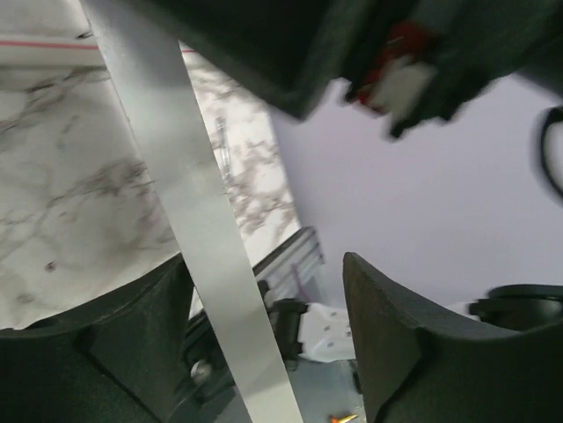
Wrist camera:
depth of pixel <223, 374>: 0.486m
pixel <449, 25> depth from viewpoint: 0.071m
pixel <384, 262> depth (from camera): 0.700m
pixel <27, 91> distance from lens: 0.325m
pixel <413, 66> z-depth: 0.078m
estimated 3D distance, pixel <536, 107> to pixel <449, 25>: 0.545m
